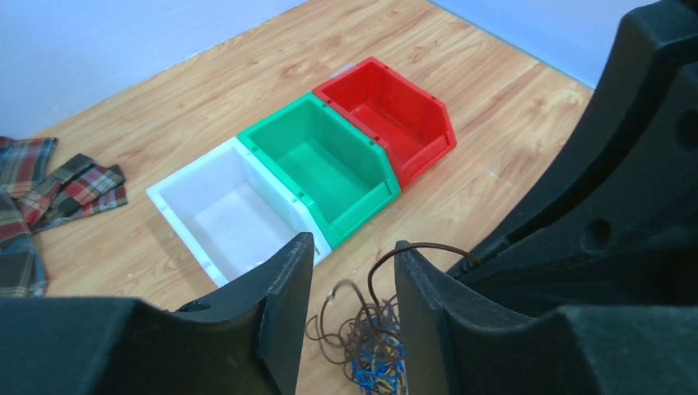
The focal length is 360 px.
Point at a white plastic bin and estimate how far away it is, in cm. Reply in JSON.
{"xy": [229, 207], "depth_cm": 47.3}
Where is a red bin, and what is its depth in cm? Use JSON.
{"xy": [388, 107], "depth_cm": 55.8}
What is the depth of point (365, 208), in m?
0.437
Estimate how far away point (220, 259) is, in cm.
43.5
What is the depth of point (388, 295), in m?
0.422
